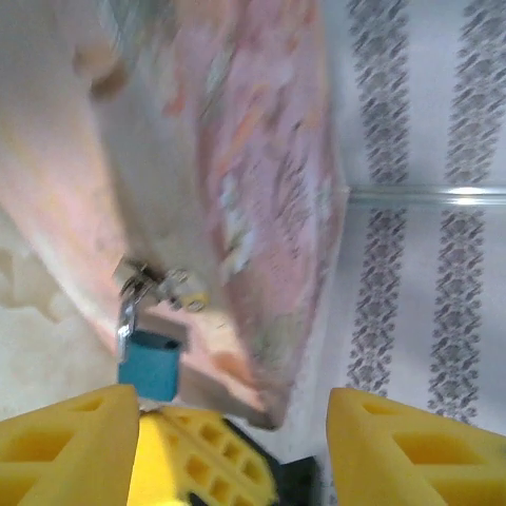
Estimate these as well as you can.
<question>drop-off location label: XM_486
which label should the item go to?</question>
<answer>XM_486</answer>
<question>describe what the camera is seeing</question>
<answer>A wrist-camera view of yellow gripper fingers near a blue padlock hanging from a metal latch on a worn pinkish surface, with a pale patterned surface on the right.</answer>
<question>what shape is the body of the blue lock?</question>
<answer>Roughly rectangular.</answer>
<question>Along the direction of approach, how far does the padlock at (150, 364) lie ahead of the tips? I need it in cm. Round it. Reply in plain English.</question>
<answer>6cm along the approach axis.</answer>
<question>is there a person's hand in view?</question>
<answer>No, none visible.</answer>
